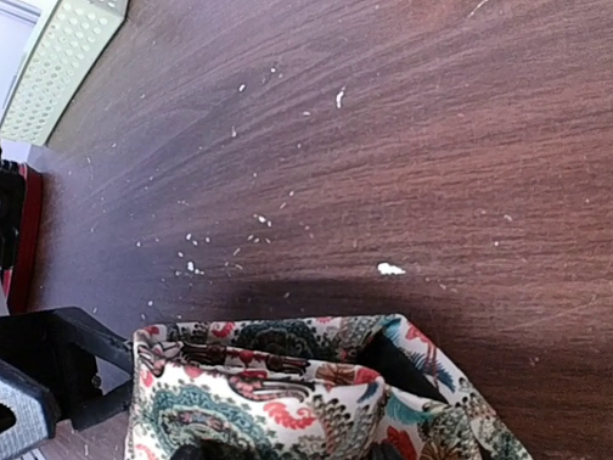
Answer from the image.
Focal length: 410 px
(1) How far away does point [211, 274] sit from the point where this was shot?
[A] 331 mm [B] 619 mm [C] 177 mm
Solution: C
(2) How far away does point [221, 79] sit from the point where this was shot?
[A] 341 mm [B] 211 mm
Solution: B
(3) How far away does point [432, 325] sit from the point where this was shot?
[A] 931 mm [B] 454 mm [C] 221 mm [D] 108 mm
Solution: D
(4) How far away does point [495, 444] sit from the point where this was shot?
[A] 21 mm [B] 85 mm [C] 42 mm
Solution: B
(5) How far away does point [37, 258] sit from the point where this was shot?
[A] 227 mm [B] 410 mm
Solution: B
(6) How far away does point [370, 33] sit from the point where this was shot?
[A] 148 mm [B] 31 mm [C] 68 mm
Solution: A
